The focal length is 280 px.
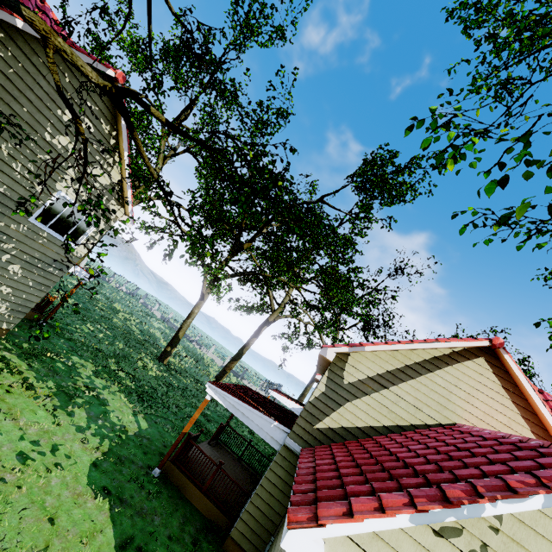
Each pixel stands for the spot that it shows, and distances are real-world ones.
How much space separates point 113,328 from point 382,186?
22.5 meters

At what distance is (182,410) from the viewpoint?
15.6m

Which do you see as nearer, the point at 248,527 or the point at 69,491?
the point at 69,491

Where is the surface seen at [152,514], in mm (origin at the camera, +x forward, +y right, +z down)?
(7293, -3270, 6302)

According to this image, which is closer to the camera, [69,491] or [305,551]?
[305,551]

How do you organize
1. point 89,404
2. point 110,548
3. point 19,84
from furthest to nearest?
point 89,404, point 19,84, point 110,548

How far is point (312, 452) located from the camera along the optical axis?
7.76 m

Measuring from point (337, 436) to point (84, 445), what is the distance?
747 cm

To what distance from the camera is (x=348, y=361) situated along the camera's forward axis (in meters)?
9.34

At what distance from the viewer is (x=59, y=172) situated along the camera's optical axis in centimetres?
921

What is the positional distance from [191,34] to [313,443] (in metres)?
12.9

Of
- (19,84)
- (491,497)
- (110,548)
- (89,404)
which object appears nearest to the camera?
(491,497)

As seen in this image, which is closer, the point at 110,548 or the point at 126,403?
the point at 110,548

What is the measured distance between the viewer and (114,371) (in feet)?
47.1

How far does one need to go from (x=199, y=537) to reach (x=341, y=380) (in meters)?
5.82

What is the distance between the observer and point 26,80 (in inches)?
295

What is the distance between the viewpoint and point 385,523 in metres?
3.58

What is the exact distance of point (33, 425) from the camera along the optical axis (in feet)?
24.0

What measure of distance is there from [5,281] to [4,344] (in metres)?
2.41

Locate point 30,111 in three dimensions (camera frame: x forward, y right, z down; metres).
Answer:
(7.88, -7.00, -4.69)

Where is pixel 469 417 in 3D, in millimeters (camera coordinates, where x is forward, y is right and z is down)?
(8320, 5837, 4277)

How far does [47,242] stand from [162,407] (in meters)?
9.34

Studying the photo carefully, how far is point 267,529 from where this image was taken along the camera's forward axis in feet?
25.8
